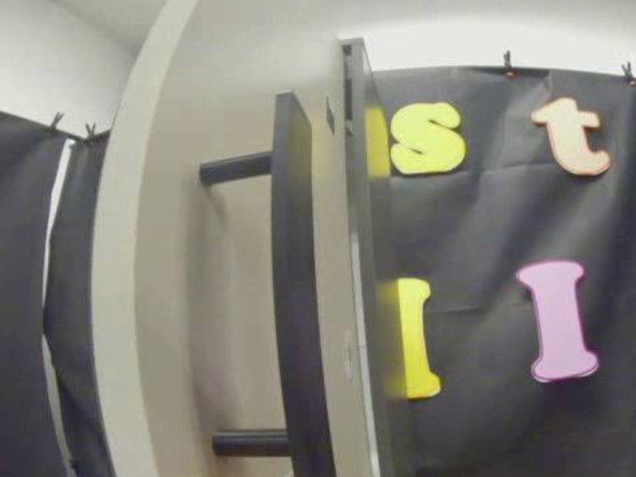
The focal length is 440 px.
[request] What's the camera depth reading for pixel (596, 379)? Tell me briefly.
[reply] About 72.1 cm.
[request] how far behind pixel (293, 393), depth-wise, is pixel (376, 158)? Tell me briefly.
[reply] Estimated 43.3 cm.
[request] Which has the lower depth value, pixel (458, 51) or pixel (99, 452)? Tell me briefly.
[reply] Pixel (99, 452) sits closer.
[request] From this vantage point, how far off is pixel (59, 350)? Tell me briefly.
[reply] Pixel (59, 350) sits about 109.6 cm away.
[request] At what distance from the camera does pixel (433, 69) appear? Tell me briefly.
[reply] About 113.2 cm from the camera.
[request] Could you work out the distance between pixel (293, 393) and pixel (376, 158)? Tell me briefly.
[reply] Straight line: 47.3 cm.
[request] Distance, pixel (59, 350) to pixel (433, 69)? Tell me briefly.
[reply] Around 139.9 cm.
